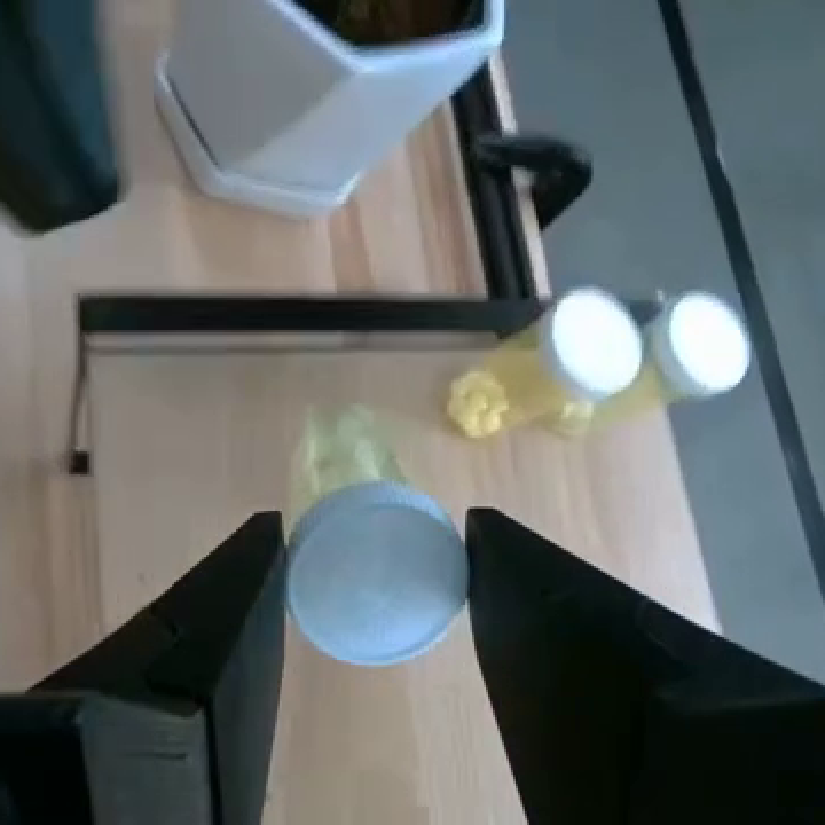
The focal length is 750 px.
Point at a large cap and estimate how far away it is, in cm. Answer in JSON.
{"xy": [695, 335], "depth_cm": 19.4}
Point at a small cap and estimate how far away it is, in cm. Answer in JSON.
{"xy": [379, 560], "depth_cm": 9.9}
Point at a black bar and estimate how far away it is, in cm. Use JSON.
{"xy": [725, 205], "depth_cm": 175.6}
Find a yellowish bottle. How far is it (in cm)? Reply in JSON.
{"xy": [567, 363], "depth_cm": 18.1}
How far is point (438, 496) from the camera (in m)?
0.224
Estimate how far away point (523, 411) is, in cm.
21.8
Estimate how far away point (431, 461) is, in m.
0.227
